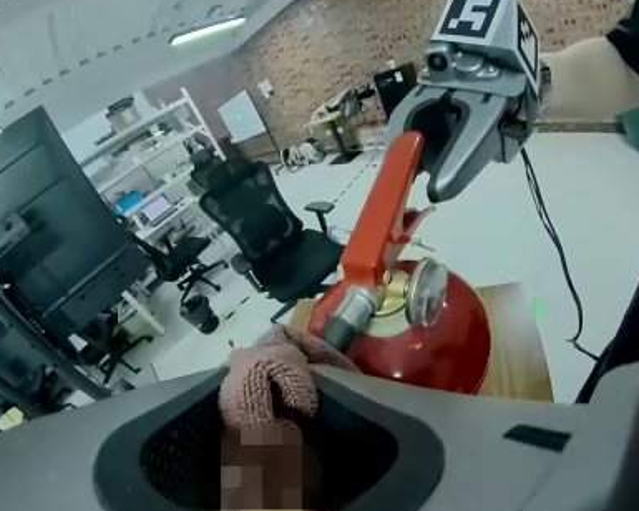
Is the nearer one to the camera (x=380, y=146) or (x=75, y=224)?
(x=75, y=224)

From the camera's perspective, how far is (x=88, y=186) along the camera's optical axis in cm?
57.9

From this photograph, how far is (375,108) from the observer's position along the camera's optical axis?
3069 mm

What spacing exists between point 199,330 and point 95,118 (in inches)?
130.59

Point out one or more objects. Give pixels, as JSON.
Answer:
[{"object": "pressure gauge", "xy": [425, 296]}, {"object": "pinkish-brown cloth", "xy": [271, 384]}]

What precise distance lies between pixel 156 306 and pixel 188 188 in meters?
1.679

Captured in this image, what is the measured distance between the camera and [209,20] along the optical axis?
8.482 feet

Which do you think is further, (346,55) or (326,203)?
(346,55)

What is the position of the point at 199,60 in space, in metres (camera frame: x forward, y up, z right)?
(3.170, 3.309, -1.866)

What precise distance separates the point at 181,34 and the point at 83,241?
309.9 cm

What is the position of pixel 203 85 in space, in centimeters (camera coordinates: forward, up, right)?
(347.3, 299.0, -191.0)

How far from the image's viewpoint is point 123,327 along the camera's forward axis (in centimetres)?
202.9

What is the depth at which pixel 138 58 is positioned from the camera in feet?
7.301

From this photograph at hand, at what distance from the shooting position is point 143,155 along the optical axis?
241.9 centimetres

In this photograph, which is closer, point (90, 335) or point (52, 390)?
point (90, 335)

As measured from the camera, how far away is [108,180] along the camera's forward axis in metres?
2.309

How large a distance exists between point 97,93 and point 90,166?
1.033 meters

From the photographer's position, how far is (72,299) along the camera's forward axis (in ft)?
1.841
